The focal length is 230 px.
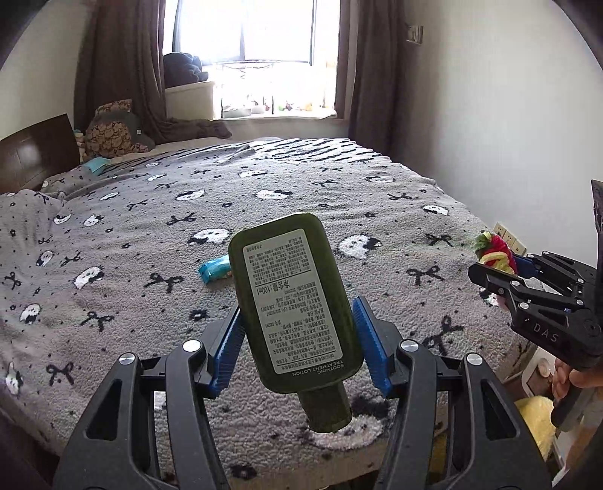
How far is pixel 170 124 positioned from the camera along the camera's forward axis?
4.219 feet

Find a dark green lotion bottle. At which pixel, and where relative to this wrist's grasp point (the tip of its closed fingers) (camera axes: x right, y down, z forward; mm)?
(292, 298), offset (-4, -13, -40)

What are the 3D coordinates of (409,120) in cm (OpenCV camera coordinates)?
(89.4, -102.3, 159.8)

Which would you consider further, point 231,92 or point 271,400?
point 231,92

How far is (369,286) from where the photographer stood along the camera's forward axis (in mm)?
372

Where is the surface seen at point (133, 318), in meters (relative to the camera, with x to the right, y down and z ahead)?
(-0.273, 0.122, 0.288)

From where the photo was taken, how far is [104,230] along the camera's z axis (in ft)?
1.58

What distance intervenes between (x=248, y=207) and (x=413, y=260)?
40.7 cm

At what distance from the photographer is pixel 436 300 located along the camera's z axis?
1.114ft

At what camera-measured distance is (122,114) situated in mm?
1041

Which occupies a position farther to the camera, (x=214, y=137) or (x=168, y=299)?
(x=214, y=137)

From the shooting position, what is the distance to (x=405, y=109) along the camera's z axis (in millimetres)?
1564

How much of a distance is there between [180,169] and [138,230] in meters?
0.45

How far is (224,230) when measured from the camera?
496mm

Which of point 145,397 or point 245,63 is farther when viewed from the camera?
point 245,63

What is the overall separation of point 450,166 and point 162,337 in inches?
69.70

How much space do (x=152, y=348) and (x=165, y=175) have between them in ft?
2.54

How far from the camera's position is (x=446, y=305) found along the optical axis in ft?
1.07
